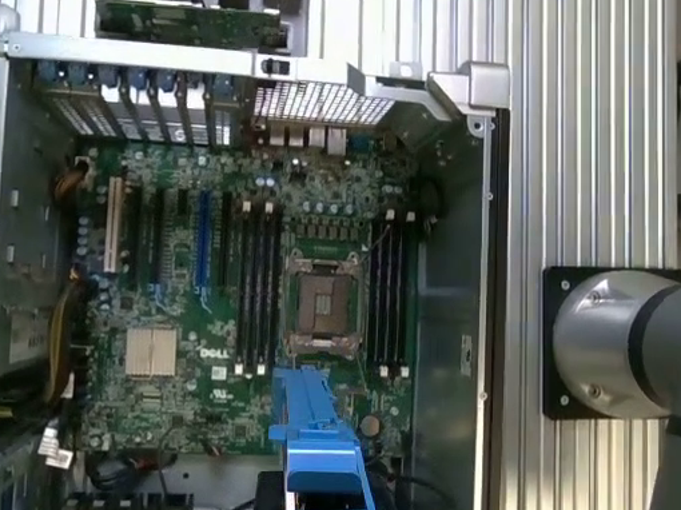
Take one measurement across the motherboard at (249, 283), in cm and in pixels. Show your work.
Real span ≈ 28.5 cm
Edge pixels: (249, 151), (249, 453)
Span in the image = 453 − 151 = 302 px
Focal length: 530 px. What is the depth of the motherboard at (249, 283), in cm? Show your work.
Depth = focal length × real span ÷ span in the image = 530 × 28.5 ÷ 302 = 50.0 cm
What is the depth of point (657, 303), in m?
0.452
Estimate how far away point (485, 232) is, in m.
0.369
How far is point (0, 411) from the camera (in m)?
0.403
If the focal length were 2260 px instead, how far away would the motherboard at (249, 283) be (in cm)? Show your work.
Depth = focal length × real span ÷ span in the image = 2260 × 28.5 ÷ 302 = 213.3 cm
